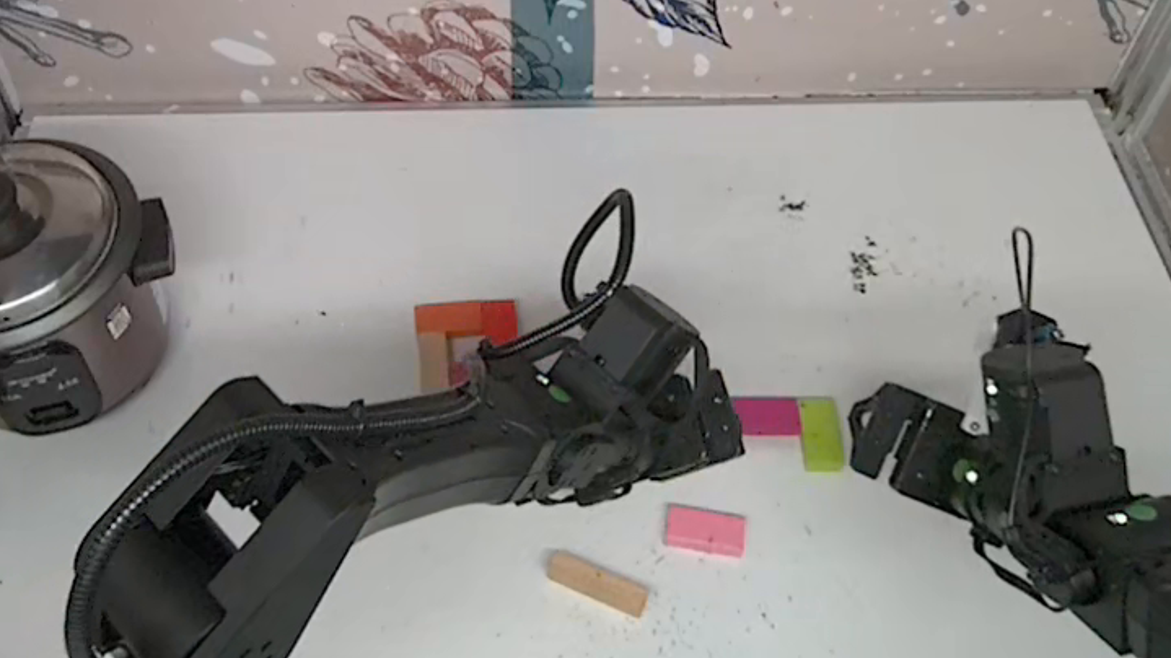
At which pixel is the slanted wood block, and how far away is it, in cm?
(574, 574), 90.6 cm
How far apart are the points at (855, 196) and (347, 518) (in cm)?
79.0
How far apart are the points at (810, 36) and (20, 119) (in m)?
0.840
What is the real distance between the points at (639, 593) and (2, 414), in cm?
51.7
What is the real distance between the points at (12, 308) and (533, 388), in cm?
40.1
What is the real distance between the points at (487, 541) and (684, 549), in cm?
15.5
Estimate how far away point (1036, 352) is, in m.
0.724
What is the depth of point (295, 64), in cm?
124.9
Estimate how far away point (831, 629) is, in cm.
89.4
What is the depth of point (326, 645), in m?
0.889
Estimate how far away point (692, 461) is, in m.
0.837
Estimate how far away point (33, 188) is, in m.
0.915
